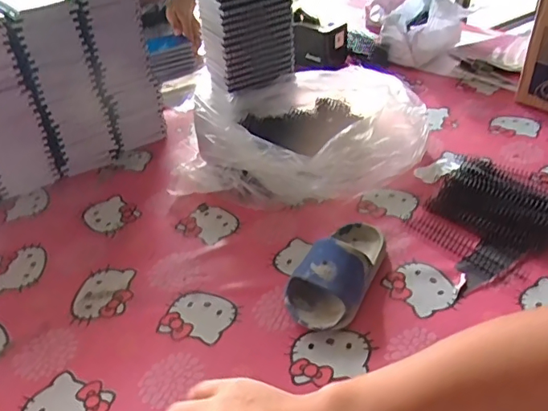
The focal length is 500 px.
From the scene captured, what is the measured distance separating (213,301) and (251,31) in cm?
56.3

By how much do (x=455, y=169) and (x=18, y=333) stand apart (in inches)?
24.96

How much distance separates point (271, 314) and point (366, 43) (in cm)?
79.8

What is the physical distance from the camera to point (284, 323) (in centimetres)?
57.4

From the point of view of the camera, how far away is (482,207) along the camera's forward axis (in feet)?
2.212

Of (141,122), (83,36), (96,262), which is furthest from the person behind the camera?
(141,122)

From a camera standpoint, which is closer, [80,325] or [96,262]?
[80,325]

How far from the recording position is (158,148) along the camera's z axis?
0.909m

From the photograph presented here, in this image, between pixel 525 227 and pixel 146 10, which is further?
pixel 146 10

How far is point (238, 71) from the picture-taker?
843 millimetres

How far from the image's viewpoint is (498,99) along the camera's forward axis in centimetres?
94.6

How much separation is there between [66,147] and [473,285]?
0.646 m

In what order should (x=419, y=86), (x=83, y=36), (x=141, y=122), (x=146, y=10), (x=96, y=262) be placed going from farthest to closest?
(x=146, y=10) > (x=419, y=86) > (x=141, y=122) > (x=83, y=36) > (x=96, y=262)

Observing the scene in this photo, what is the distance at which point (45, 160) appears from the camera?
0.813 m

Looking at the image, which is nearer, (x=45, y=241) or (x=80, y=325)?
(x=80, y=325)

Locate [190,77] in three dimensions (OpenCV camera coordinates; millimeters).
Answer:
(-191, -292, 1150)

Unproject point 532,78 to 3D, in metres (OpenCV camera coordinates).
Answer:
(0.451, -0.222, 0.882)

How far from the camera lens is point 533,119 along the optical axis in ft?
2.951

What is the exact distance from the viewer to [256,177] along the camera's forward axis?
2.406 ft

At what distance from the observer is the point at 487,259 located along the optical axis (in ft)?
2.042

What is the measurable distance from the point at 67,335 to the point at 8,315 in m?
0.088

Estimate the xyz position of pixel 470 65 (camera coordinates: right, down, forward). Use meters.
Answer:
(0.406, -0.290, 1.043)

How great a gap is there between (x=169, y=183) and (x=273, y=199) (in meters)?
0.167
